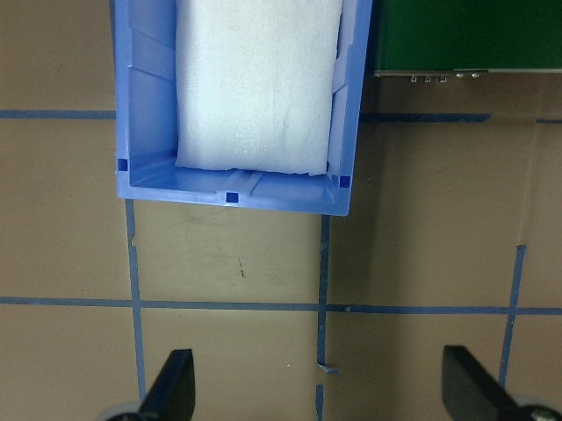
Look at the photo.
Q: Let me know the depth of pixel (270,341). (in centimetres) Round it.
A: ~53 centimetres.
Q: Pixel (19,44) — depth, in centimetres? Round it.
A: ~46 centimetres.
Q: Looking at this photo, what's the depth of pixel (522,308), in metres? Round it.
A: ~0.51 metres.
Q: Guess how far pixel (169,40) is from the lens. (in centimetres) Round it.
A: ~41 centimetres.
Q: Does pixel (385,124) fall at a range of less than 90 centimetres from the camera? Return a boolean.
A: True
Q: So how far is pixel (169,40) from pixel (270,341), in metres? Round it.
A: ~0.38 metres.
